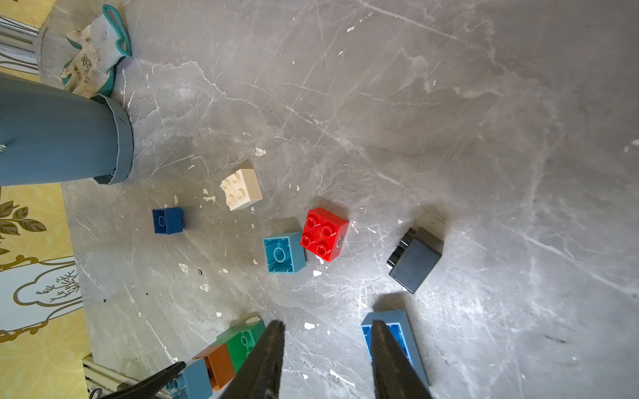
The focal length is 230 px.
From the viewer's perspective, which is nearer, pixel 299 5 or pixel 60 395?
pixel 299 5

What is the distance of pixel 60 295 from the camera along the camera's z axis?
552 millimetres

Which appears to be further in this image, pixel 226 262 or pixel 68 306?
pixel 68 306

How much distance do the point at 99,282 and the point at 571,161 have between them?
0.72 metres

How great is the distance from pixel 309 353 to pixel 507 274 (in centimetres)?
18.7

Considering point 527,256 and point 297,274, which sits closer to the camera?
point 527,256

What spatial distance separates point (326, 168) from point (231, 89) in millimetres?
146

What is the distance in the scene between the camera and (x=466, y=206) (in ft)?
0.53

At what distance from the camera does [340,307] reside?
21.6 centimetres

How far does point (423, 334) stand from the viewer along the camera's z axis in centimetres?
18.2

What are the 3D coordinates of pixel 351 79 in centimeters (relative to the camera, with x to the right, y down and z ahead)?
(2.7, -9.4, 19.6)

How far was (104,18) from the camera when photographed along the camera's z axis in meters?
0.34

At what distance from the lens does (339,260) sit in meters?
0.21

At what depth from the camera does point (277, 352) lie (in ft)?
0.28

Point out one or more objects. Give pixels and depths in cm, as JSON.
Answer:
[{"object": "white-and-teal glove", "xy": [97, 52], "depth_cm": 36.2}, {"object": "cream-white square brick", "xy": [242, 189], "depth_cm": 23.5}, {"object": "light blue square brick", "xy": [284, 252], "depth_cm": 21.4}, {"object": "red square brick", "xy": [324, 233], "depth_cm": 19.4}, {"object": "black brick", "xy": [416, 259], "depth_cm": 14.9}, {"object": "dark blue square brick", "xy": [168, 221], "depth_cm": 30.5}]

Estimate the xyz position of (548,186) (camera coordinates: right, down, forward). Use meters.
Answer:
(0.140, -0.007, 0.141)

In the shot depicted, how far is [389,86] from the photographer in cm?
18.2

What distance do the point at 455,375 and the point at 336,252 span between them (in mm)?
121
